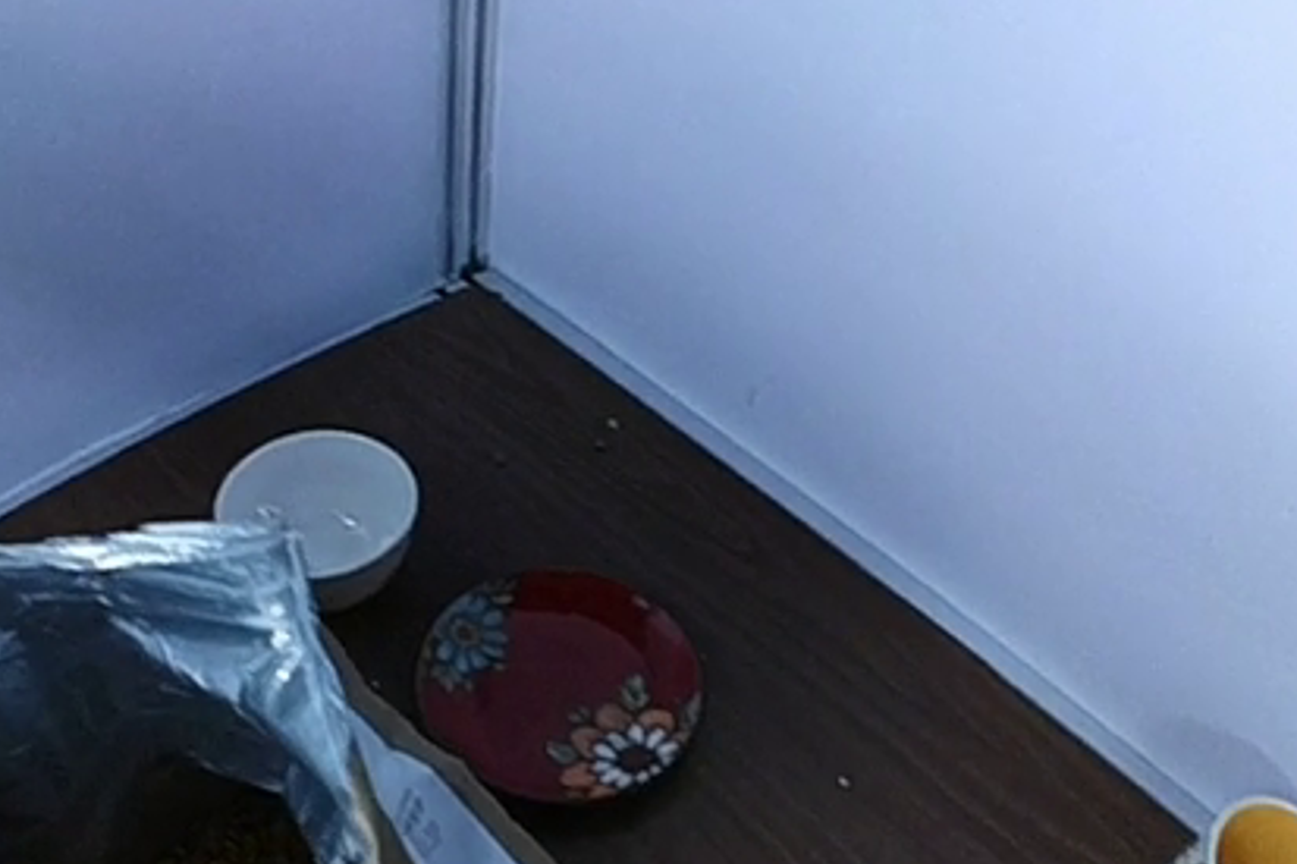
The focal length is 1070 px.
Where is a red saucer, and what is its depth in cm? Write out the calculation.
Location: (557, 680)
Opposite edges: (419, 686), (698, 686)
Span in the image = 698 - 419 = 279 px
Physical span: about 15.4 cm
Distance = focal length * physical span / span in the image = 1070 * 15.4 / 279 = 59.1 cm
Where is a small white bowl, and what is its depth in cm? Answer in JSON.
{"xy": [340, 488], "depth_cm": 62.0}
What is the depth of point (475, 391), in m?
0.755
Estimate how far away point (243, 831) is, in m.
0.377
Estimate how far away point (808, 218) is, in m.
0.626
